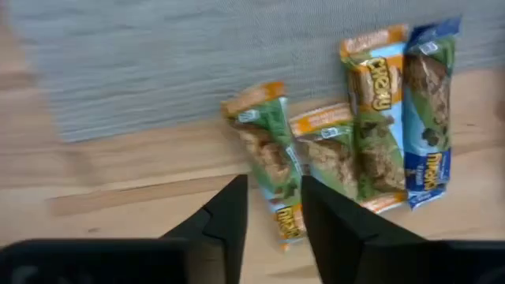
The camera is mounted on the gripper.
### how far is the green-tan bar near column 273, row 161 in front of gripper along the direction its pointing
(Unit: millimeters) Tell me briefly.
The green-tan bar near column 273, row 161: 57mm.

